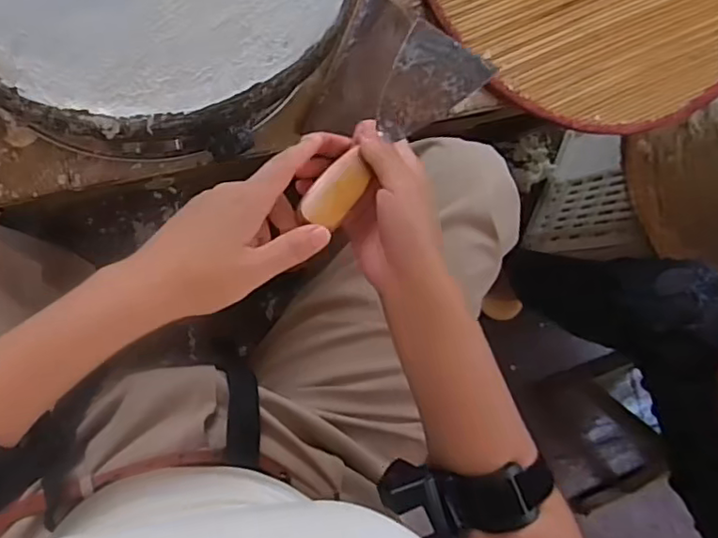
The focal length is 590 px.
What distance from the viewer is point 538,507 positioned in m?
0.41

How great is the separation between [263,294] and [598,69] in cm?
58.2

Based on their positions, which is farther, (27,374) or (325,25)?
(325,25)

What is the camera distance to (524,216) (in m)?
1.22

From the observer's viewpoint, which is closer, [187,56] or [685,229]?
[187,56]

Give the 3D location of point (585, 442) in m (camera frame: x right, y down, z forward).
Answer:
(0.414, 0.329, 1.285)

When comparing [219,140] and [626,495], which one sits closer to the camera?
[219,140]

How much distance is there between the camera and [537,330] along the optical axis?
1.23m

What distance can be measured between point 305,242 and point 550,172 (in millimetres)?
941

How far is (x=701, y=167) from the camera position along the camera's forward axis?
91.1cm

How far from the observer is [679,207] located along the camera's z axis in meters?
0.96

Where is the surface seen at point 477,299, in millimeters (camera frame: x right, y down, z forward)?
(105, 27, 599)

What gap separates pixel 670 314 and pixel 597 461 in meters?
0.64

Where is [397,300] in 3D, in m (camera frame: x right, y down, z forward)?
(0.020, 0.019, 0.390)

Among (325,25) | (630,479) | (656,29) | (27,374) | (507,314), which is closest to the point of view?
(27,374)

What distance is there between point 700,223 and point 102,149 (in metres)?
0.84

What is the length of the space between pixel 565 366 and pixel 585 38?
687mm

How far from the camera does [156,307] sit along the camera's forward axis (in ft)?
1.04

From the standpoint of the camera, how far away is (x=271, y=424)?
1.539 ft

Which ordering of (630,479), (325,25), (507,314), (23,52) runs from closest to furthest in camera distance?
1. (23,52)
2. (325,25)
3. (507,314)
4. (630,479)

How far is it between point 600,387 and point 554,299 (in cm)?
40.8

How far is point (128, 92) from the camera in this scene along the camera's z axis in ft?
1.32

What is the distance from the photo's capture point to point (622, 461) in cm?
124.9
